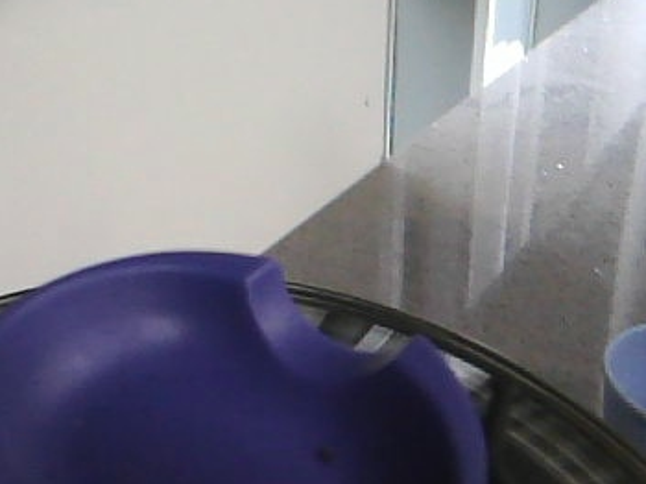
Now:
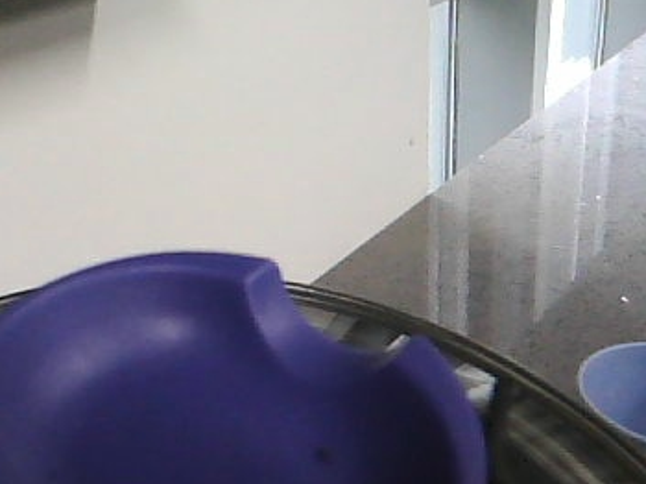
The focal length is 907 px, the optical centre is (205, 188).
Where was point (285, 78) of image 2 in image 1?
[239, 17]
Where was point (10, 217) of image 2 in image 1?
out of view
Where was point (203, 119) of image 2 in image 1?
[148, 55]
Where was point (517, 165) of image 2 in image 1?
[472, 133]
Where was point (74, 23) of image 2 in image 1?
out of view
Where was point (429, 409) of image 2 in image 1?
on the gripper
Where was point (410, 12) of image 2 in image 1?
out of view
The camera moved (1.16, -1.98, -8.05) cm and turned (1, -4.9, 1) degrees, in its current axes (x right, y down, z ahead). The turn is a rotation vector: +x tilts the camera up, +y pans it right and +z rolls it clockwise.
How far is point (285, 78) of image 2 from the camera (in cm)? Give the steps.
Match in image 1: (239, 17)
Lens distortion: small
Without the rotation = (239, 17) rotated by (-1, 4.9, -1) degrees = (314, 31)
Disparity in y = 31 - 78 = -47 px
Pixels from centre = 31 - 188 = -157 px
Depth = (focal length · move down - pixels from centre · move ahead) / disparity = (907 · (-1.98) - (-157) · (-8.05)) / (-47) = (-1795.86 - 1263.85) / (-47) = -3059.71 / (-47) = 65.1 cm
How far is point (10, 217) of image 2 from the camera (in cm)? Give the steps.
Match in image 1: out of view, so can't triangulate
Depth ≈ 47.9 cm
